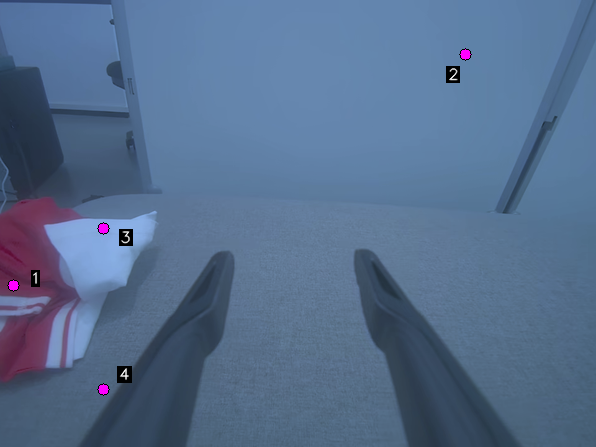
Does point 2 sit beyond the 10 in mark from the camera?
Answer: Yep.
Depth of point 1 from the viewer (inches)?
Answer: 9.3 in.
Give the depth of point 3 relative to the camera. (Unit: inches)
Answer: 10.3 in.
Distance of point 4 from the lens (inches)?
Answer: 8.3 in.
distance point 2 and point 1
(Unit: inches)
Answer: 33.6 in.
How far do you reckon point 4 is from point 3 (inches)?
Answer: 5.1 in.
